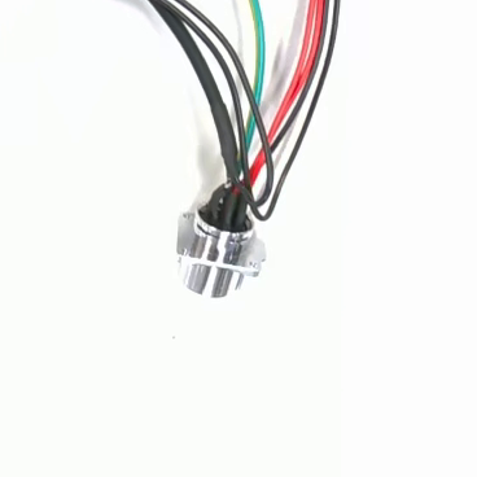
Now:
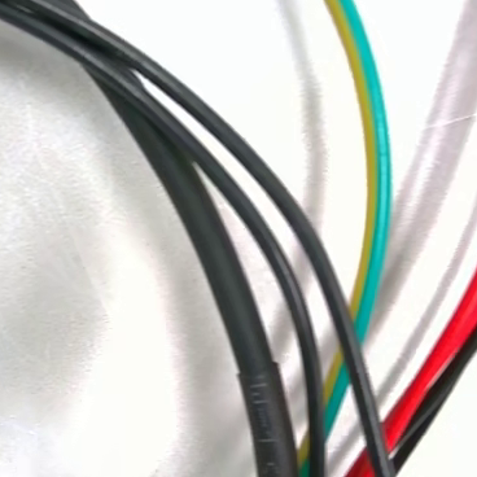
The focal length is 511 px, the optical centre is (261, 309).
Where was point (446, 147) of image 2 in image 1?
[296, 21]
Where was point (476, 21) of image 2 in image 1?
out of view
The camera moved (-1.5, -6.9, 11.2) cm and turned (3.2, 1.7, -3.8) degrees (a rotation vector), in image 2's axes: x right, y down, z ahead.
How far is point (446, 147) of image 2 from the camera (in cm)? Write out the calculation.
In image 1: (296, 21)
Lens distortion: small
With the camera's turn undone = (296, 21) rotated by (-3.2, -1.7, 3.8) degrees = (297, 60)
Parallax in x = 297 − 446 = -149 px
Pixels from centre = 297 − 261 = 36 px
Depth = (focal length × move right − pixels from centre × move ahead) ÷ parallax = (511 × (-1.5) − 36 × 11.2) ÷ (-149) = (-766.5 − 403.2) ÷ (-149) = -1169.7 ÷ (-149) = 7.9 cm
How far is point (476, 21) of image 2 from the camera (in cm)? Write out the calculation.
In image 1: out of view, so can't triangulate
Depth ≈ 7.4 cm
